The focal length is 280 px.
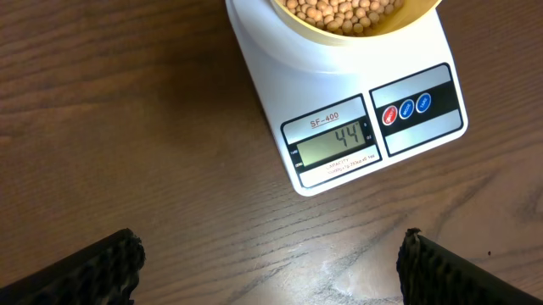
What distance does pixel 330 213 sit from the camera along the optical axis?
233mm

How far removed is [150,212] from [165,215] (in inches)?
0.50

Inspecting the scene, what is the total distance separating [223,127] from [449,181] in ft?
0.66

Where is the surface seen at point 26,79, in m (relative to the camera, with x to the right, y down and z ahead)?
(-0.197, -0.059, 0.217)

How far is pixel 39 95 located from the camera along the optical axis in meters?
0.22

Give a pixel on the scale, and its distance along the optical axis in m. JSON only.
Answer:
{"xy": [254, 58], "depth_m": 0.204}

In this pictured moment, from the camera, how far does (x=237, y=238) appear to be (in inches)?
9.03

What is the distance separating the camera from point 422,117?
0.22 meters

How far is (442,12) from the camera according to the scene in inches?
9.20

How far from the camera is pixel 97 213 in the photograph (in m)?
0.22

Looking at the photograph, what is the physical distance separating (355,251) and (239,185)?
0.373 ft

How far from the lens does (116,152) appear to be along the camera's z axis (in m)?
0.22

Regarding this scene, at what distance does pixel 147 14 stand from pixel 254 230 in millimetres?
197

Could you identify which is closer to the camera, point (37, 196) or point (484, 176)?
point (37, 196)

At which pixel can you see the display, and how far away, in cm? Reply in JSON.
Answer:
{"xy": [334, 139], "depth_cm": 21.2}

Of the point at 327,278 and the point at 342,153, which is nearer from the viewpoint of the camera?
the point at 342,153

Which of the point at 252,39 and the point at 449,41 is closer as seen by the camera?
the point at 252,39

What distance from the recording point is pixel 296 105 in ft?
0.68

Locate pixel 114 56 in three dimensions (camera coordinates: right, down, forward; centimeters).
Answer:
(-12.9, -7.8, 22.0)
